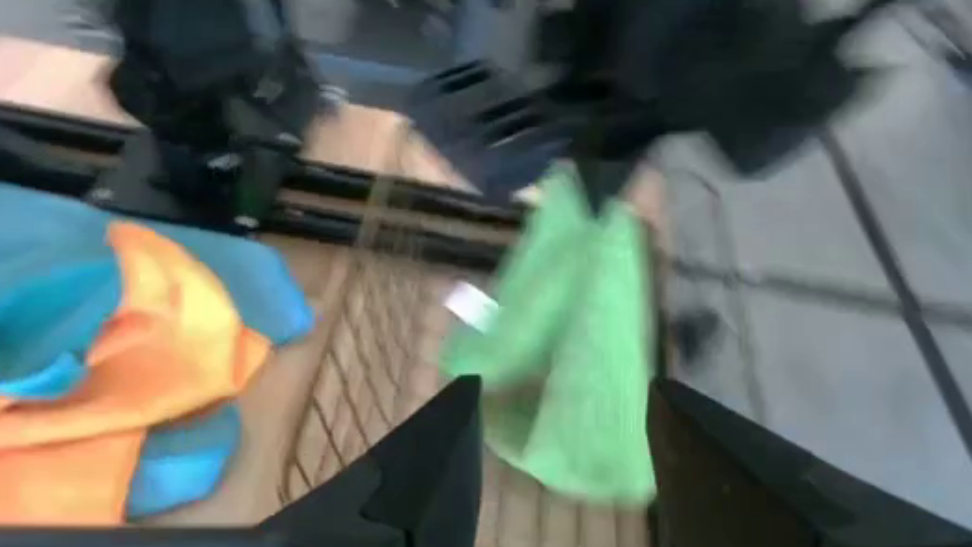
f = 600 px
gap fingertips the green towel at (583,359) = 0.19 meters
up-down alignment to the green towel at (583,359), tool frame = down 0.07 meters
